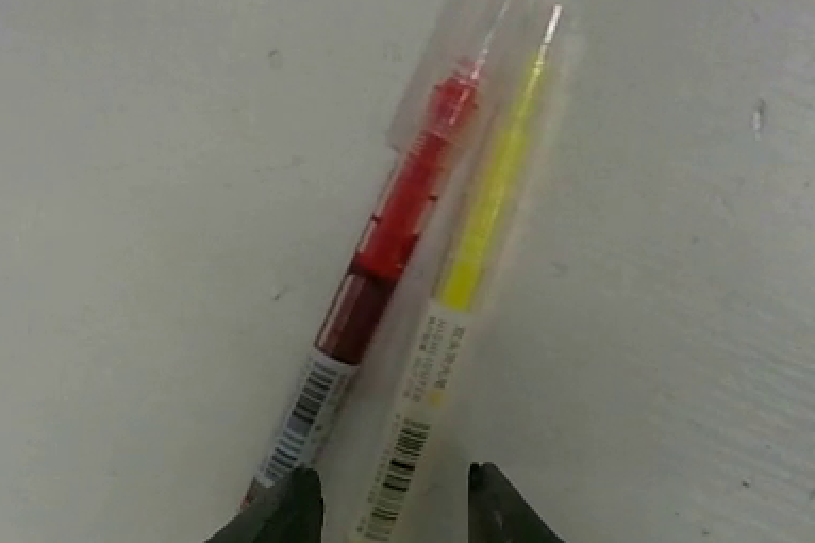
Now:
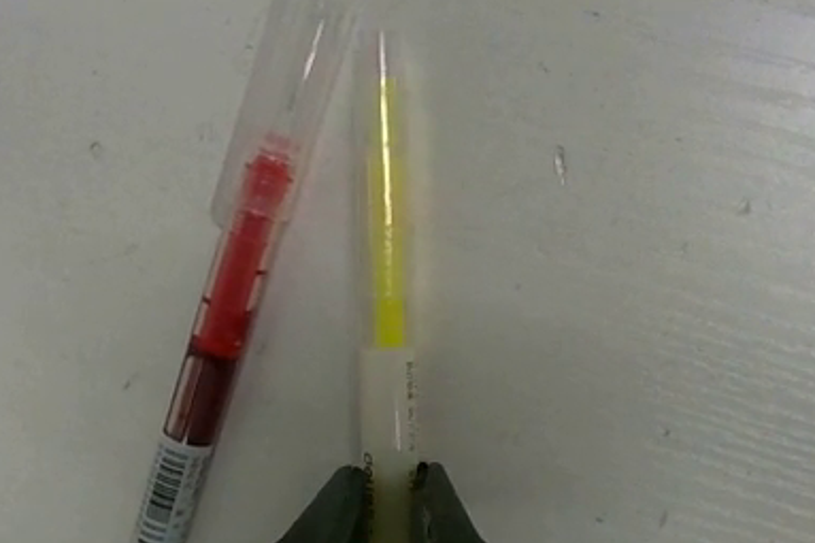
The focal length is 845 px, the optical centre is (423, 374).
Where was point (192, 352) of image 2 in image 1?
[354, 270]
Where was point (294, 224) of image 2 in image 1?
[470, 153]
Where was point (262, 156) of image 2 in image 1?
[453, 79]
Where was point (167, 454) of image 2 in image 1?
[316, 368]
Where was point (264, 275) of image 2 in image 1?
[435, 201]
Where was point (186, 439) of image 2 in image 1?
[336, 355]
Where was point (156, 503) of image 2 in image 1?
[298, 415]
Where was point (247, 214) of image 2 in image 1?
[430, 136]
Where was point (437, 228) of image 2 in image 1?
[618, 172]
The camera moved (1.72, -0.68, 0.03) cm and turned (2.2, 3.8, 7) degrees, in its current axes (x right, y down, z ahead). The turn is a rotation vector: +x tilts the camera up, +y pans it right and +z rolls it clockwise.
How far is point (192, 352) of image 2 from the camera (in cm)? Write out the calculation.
In image 1: (354, 270)
Lens distortion: small
Without the rotation = (354, 270) rotated by (-2.2, -3.8, -7) degrees = (287, 315)
Shift in x = 287 - 192 = 95 px
Pixels from centre = 287 - 423 = -136 px
Depth = (focal length · move right - pixels from centre · move ahead) / shift = (845 · 1.72 - (-136) · 0.03) / 95 = (1453.4 - (-4.08)) / 95 = 1457.48 / 95 = 15.3 cm
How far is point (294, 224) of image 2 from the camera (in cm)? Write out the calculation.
In image 1: (470, 153)
Lens distortion: small
Without the rotation = (470, 153) rotated by (-2.2, -3.8, -7) degrees = (389, 187)
Shift in x = 389 - 294 = 95 px
Pixels from centre = 389 - 423 = -34 px
Depth = (focal length · move right - pixels from centre · move ahead) / shift = (845 · 1.72 - (-34) · 0.03) / 95 = (1453.4 - (-1.02)) / 95 = 1454.42 / 95 = 15.3 cm
